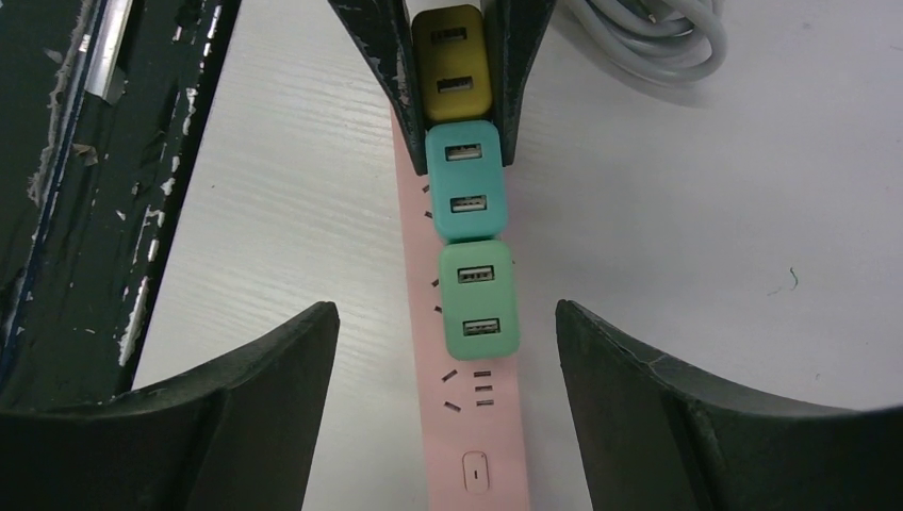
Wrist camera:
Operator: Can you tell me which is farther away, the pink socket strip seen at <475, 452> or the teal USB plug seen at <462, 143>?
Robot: I'd go with the pink socket strip.
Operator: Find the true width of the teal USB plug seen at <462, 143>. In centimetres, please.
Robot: I'd say 2.5 centimetres.
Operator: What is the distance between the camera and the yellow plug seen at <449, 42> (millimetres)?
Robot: 160 millimetres or so.
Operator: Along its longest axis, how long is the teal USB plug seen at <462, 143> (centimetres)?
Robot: Looks like 4.1 centimetres.
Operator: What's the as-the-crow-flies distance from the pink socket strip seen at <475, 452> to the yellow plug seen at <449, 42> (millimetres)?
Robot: Looks like 165 millimetres.
